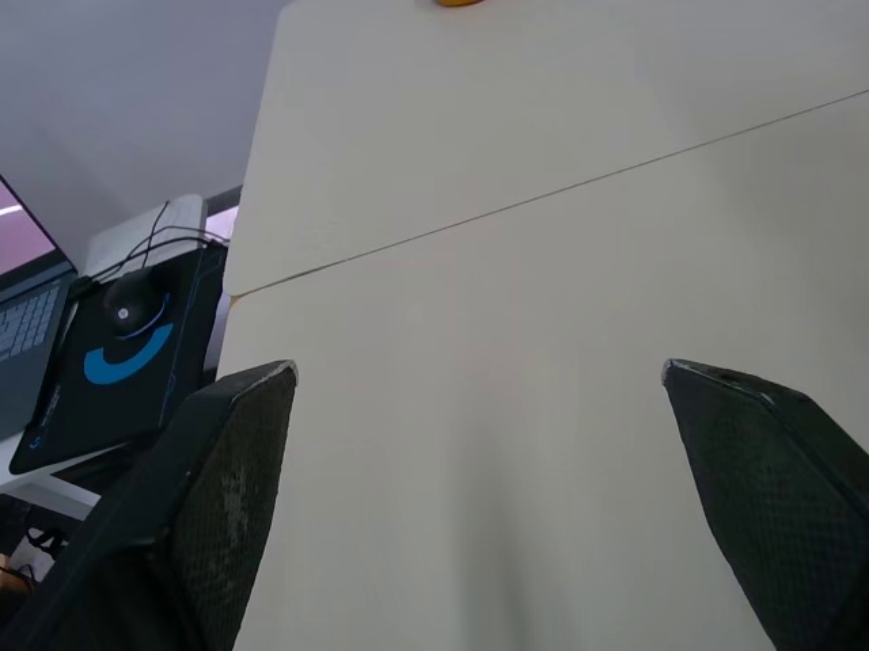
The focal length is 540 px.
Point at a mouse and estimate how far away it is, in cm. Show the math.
Position in the image: (133, 301)
Opposite edges: (108, 319), (160, 288)
Apparent size = √((160 - 108)² + (319 - 288)²) = 61 px
True size ≈ 6.2 cm
Depth = focal length × true size / apparent size = 540 × 6.2 / 61 = 54.9 cm
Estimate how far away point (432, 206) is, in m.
0.284
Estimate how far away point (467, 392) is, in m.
0.210
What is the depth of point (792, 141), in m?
0.228
